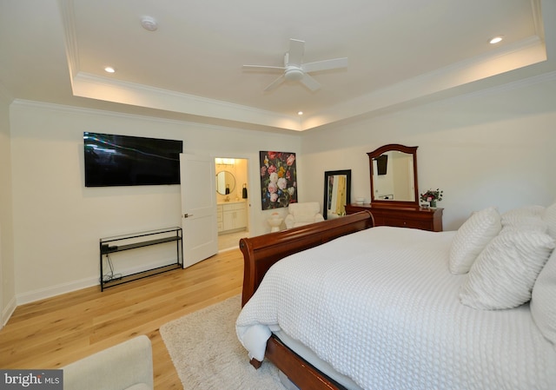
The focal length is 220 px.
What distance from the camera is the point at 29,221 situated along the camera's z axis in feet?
9.41

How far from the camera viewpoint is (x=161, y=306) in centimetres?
260

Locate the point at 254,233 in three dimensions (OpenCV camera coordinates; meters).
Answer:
(-0.53, 0.85, 5.00)

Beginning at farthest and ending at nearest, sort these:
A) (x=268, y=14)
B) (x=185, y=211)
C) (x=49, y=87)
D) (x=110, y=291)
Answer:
(x=185, y=211) > (x=110, y=291) > (x=49, y=87) > (x=268, y=14)

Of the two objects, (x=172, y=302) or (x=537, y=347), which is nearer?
(x=537, y=347)

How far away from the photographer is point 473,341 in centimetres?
81

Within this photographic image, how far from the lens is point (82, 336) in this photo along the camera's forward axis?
213 cm

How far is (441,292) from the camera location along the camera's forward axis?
110 centimetres

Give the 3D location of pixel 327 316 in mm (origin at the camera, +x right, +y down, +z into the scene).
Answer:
(260, 644, 1190)

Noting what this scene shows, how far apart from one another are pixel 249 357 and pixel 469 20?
11.5ft

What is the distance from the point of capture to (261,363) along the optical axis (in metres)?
1.70

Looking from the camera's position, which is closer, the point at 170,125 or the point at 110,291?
the point at 110,291

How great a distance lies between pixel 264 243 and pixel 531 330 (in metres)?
1.34

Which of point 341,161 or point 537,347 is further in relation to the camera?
point 341,161

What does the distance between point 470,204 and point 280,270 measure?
10.8 ft

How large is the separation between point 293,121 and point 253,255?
391 centimetres

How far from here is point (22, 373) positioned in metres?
0.99

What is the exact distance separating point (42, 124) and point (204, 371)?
142 inches

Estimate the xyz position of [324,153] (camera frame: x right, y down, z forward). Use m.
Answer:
(1.08, -0.97, 5.21)

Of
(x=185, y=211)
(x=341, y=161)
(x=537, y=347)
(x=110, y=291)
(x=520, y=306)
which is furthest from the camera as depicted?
(x=341, y=161)

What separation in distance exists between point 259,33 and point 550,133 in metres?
3.57

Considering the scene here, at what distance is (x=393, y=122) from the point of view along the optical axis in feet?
13.1

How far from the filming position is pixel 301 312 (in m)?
1.31
